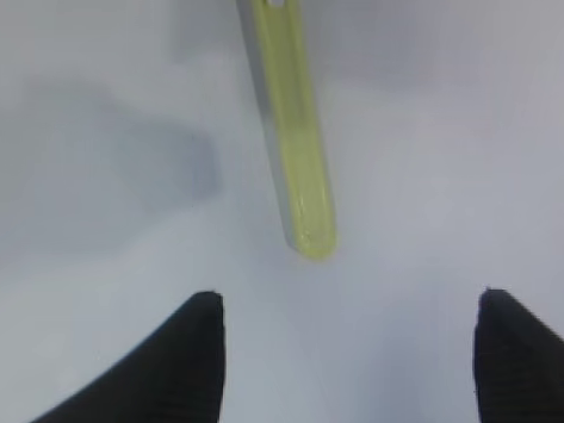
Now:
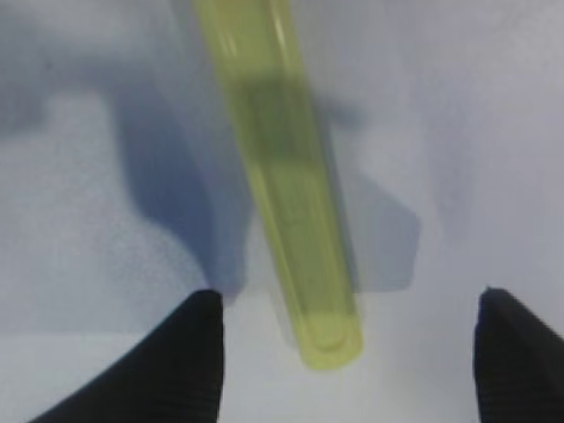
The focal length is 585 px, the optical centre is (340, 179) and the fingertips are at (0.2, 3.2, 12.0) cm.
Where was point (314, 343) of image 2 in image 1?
[303, 230]
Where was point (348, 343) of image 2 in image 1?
[328, 235]
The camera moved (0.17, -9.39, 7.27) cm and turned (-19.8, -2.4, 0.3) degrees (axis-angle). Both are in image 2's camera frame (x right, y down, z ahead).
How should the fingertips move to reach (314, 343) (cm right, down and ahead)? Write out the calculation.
Match in image 1: (303, 230)
Lens distortion: small
Corrected for the turn = (303, 230) rotated by (19.8, 2.4, -0.3) degrees = (327, 24)
Shift in y = 24 - 343 = -319 px
Pixels from centre = 24 - 179 = -155 px
Depth = (focal length × move down - pixels from centre × move ahead) / shift = (585 × (-9.39) - (-155) × 7.27) / (-319) = (-5493.15 - (-1126.85)) / (-319) = -4366.3 / (-319) = 13.7 cm
Right of the camera = (x - centre x) × depth / focal length = (314 - 340) × 13.7 / 585 = -0.6 cm
Down from the camera = (y - centre y) × depth / focal length = (343 - 179) × 13.7 / 585 = 3.8 cm
Offset = (right, down, depth) - fingertips = (-0.6, 3.8, 13.7) - (0.2, 3.2, 12.0) = (-0.8, 0.6, 1.7) cm
Between the fingers? maybe
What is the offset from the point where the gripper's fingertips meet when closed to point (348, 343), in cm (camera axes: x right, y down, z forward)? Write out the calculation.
Match in image 1: (328, 235)
Lens distortion: small
Corrected for the turn = (328, 235) rotated by (19.8, 2.4, -0.3) degrees = (353, 30)
Shift in y = 30 - 343 = -313 px
Pixels from centre = 30 - 179 = -149 px
Depth = (focal length × move down - pixels from centre × move ahead) / shift = (585 × (-9.39) - (-149) × 7.27) / (-313) = (-5493.15 - (-1083.23)) / (-313) = -4409.92 / (-313) = 14.1 cm
Right of the camera = (x - centre x) × depth / focal length = (348 - 340) × 14.1 / 585 = 0.2 cm
Down from the camera = (y - centre y) × depth / focal length = (343 - 179) × 14.1 / 585 = 4.0 cm
Offset = (right, down, depth) - fingertips = (0.2, 4.0, 14.1) - (0.2, 3.2, 12.0) = (0.0, 0.8, 2.1) cm
Between the fingers? no
